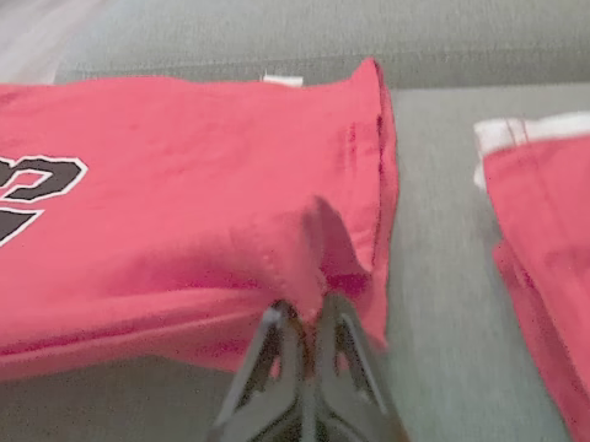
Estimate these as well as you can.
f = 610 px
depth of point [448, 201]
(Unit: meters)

0.25

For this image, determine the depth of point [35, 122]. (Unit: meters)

0.28

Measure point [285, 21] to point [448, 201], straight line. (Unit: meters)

0.33

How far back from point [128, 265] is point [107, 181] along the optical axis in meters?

0.06

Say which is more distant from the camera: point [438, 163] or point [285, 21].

point [285, 21]

